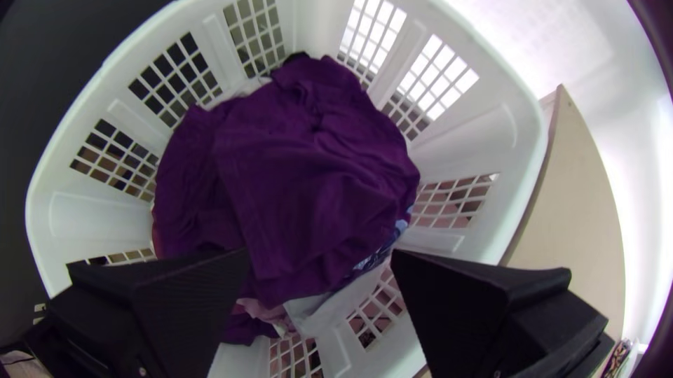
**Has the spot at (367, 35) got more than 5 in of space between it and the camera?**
Yes.

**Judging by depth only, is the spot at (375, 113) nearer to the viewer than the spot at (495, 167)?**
No.

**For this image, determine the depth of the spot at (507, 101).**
8.2 in.

